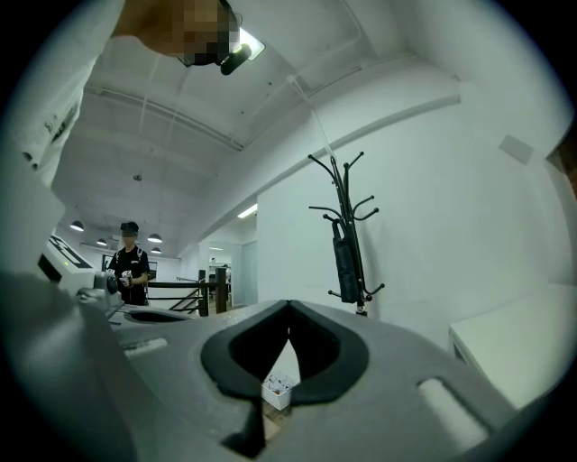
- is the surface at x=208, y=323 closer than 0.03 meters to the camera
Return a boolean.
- False
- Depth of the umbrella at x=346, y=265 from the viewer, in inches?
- 20.3 inches
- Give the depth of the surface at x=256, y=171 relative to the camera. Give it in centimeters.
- 193.1 centimeters
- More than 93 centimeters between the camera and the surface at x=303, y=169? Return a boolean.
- True
